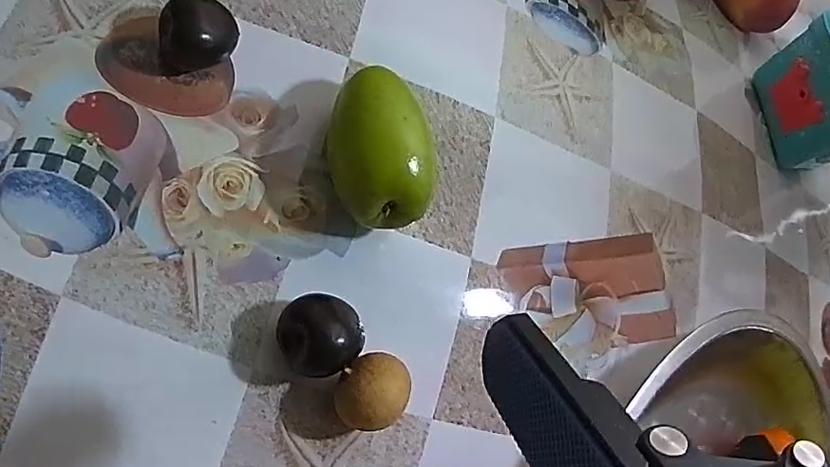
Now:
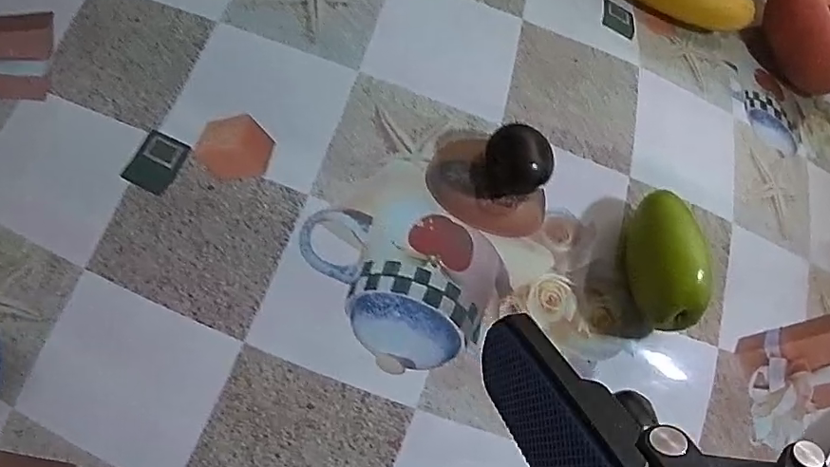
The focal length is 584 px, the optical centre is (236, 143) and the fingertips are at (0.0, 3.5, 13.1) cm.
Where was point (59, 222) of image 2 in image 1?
out of view
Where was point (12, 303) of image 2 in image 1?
out of view
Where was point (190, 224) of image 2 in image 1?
out of view
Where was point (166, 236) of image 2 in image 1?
out of view
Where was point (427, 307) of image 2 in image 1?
[78, 186]
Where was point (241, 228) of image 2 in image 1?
out of view
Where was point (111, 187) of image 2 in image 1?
out of view
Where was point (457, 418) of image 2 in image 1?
[107, 309]
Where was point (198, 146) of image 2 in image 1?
out of view
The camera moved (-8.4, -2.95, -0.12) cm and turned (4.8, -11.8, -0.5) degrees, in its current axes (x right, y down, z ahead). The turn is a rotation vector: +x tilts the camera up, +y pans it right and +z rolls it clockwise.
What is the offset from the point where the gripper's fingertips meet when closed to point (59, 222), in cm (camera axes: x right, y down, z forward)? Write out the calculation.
Match in image 1: out of view, so can't triangulate
Estimated depth ≈ 22.4 cm
Right of the camera ≈ -7.1 cm
Down from the camera ≈ 3.2 cm
Offset = (right, down, depth) − fingertips = (-7.1, 3.2, 22.4) − (0.0, 3.5, 13.1) = (-7.1, -0.3, 9.3) cm
If I closed now, would that point be between the fingertips? no
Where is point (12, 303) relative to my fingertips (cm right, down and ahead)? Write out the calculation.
Match in image 1: out of view, so can't triangulate
Estimated depth ≈ 21.0 cm
Right of the camera ≈ -8.7 cm
Down from the camera ≈ 6.2 cm
Offset = (right, down, depth) − fingertips = (-8.7, 6.2, 21.0) − (0.0, 3.5, 13.1) = (-8.7, 2.7, 7.9) cm
If I closed now, would that point be between the fingertips? no
